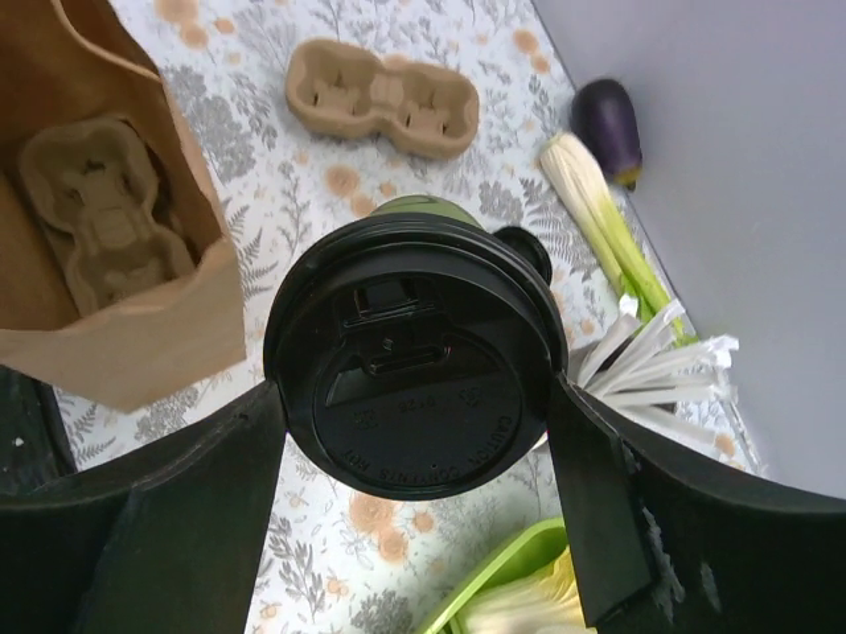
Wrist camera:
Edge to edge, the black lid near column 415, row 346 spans 7.9cm.
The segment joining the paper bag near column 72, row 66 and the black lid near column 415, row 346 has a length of 46.2cm.
